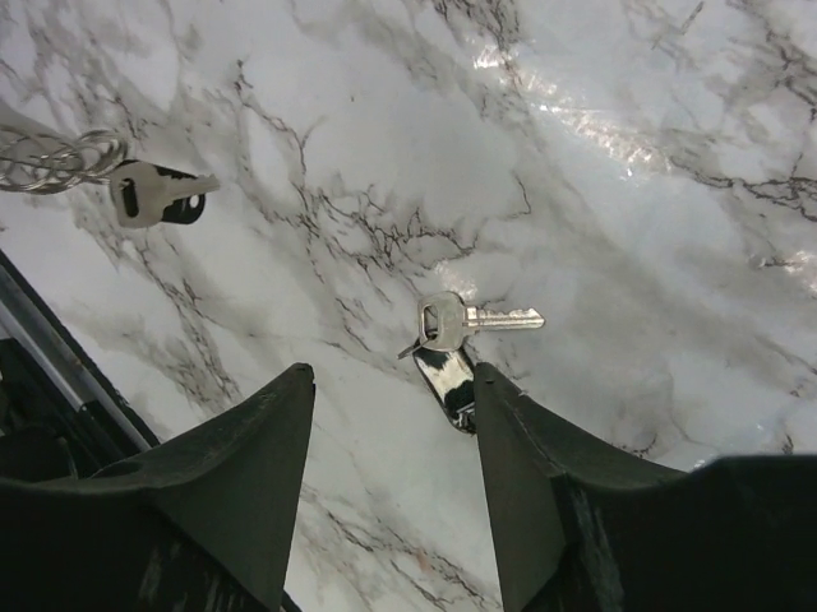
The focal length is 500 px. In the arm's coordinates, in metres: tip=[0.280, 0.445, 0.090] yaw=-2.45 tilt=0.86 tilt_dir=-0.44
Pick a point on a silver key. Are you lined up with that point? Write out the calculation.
Silver key: pixel (447, 319)
Going straight down, the gripper lands at: (469, 337)
Error right in the picture: about -0.011 m
Error up in the picture: about 0.008 m
Picture right, in the arm's axes = (cos(yaw), sin(yaw)) = (cos(-2.45), sin(-2.45)) = (-0.770, -0.638)
Picture up, in the arm's axes = (-sin(yaw), cos(yaw)) = (0.638, -0.770)
Move = error right * picture right + error up * picture up = -0.011 * (-0.770, -0.638) + 0.008 * (0.638, -0.770) = (0.014, 0.001) m
New position = tip + move = (0.280, 0.445) + (0.014, 0.001) = (0.294, 0.446) m
Distance to move = sqrt(0.014^2 + 0.001^2) = 0.014 m
Lined up (within 0.02 m)? 0.014 < 0.02, so yes
